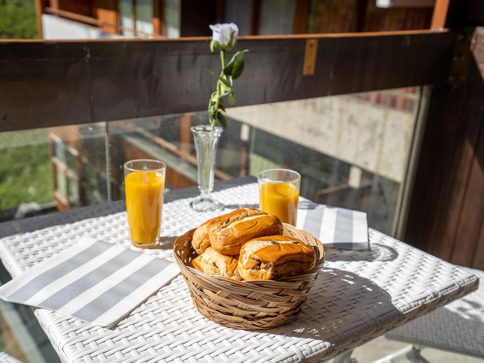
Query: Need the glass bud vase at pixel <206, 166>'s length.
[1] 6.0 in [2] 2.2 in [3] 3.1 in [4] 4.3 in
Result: [1]
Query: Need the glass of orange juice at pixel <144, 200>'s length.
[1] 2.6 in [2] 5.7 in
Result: [2]
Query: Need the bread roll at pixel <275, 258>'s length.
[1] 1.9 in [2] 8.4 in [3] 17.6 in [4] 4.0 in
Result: [4]
